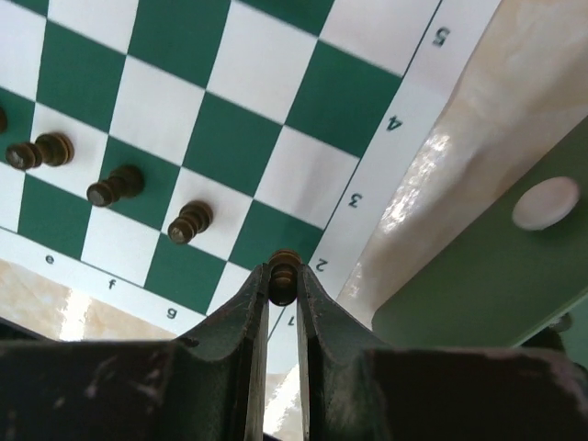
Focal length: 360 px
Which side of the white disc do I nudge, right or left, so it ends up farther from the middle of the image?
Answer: left
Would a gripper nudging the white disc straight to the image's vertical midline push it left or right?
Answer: left
